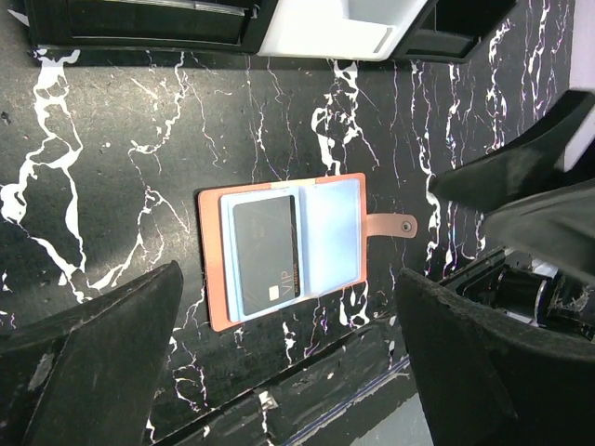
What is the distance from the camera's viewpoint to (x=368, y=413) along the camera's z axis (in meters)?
0.395

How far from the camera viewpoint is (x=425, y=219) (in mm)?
406

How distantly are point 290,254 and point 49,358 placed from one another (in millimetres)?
227

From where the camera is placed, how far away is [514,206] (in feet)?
0.615

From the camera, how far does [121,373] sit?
97 mm

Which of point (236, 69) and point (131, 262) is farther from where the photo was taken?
point (236, 69)

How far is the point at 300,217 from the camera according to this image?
0.956 feet

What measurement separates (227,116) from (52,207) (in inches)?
4.83

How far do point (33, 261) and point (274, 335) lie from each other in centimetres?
18.2

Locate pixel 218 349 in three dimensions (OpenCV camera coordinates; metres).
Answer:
(-0.055, 0.095, 0.277)

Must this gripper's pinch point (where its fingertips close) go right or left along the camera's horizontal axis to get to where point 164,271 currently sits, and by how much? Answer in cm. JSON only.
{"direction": "left", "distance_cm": 4.4}

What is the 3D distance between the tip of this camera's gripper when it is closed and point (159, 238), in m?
0.124

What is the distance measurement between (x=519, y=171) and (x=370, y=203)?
0.439 feet

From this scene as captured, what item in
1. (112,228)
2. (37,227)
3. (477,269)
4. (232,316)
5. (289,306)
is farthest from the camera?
(477,269)

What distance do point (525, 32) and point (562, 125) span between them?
1.106ft

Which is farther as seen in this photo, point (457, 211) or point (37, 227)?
point (457, 211)

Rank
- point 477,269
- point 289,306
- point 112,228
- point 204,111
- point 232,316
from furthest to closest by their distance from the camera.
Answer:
1. point 477,269
2. point 289,306
3. point 232,316
4. point 204,111
5. point 112,228

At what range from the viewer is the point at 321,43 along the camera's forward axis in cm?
24.6

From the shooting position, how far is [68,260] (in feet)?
0.689

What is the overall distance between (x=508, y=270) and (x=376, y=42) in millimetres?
394

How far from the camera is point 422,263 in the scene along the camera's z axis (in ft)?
1.359

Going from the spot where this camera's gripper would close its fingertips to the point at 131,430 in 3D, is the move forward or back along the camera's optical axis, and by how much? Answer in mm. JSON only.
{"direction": "back", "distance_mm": 46}

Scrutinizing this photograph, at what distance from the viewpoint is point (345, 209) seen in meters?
0.315

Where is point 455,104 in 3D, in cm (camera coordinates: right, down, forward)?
(18.5, -13.7, 40.8)

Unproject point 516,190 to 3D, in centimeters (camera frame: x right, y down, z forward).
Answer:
(15.5, -2.4, 24.8)

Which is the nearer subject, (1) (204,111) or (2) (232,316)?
(1) (204,111)

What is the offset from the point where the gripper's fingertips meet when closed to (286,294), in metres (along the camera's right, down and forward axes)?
(-0.001, 0.036, 0.145)
